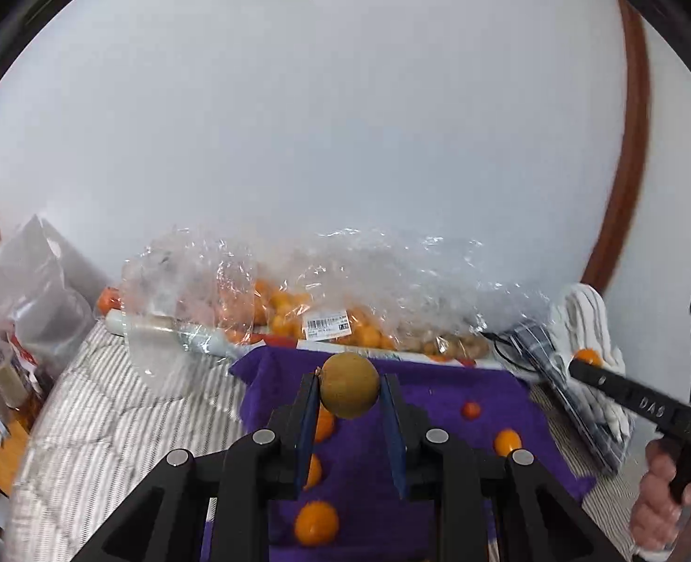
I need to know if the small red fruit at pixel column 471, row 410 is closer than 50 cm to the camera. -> yes
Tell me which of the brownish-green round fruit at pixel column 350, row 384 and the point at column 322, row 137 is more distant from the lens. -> It's the point at column 322, row 137.
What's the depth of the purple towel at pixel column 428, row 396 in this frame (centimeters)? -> Maybe 31.8 cm.
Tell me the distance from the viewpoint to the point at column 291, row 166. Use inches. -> Roughly 14.5 in.
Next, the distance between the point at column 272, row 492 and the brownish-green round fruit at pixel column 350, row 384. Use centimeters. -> About 5.5 cm apart.
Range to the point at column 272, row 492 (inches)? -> I'd estimate 2.4 in.
